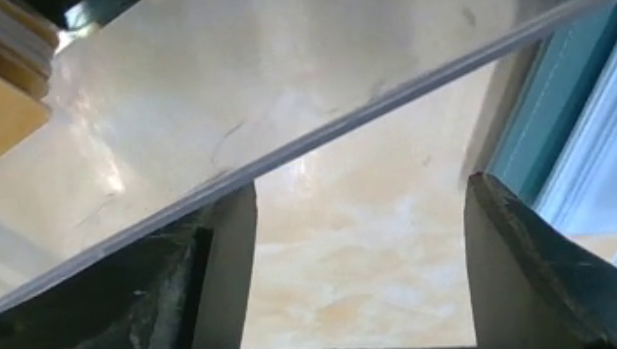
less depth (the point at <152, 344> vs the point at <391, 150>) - the point at <152, 344>
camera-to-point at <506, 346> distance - 105 mm
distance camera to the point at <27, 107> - 129 mm
